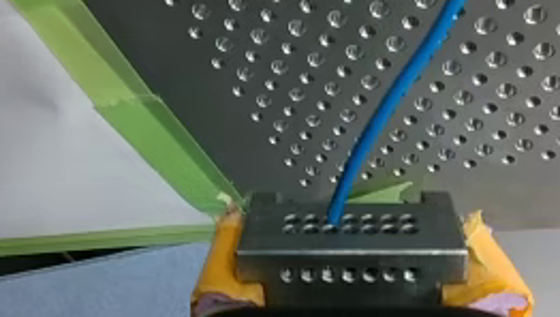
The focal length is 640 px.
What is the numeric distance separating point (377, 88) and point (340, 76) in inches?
0.75

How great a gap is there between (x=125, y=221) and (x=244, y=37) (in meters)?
0.237

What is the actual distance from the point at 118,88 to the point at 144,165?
0.238ft

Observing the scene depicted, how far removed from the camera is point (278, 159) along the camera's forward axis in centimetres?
37.7

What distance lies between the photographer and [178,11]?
0.989 feet

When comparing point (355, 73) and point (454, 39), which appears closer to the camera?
point (454, 39)

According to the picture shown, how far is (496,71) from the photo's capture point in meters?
0.284

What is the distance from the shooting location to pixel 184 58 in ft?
1.071

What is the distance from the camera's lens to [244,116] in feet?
1.159

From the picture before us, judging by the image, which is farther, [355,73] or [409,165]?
[409,165]

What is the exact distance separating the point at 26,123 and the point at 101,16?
0.412 feet

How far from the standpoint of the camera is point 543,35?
0.859ft

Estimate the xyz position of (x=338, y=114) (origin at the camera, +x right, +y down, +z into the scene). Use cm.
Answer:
(3.1, -2.3, 33.2)

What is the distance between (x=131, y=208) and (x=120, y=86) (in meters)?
0.139

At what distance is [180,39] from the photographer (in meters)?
0.316

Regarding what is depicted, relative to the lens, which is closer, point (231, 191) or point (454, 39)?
point (454, 39)

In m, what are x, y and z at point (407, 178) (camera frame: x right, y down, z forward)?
(0.073, 0.012, 0.364)

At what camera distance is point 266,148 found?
373 millimetres

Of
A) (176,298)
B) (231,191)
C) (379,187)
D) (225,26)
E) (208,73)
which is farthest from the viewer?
(176,298)

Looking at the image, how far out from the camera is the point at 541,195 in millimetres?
347

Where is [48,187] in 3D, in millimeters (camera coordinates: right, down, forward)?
(-162, 20, 473)

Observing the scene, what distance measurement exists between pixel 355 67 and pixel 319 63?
0.70 inches

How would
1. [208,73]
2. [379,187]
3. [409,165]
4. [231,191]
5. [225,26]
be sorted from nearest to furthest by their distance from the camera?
[225,26], [208,73], [409,165], [379,187], [231,191]
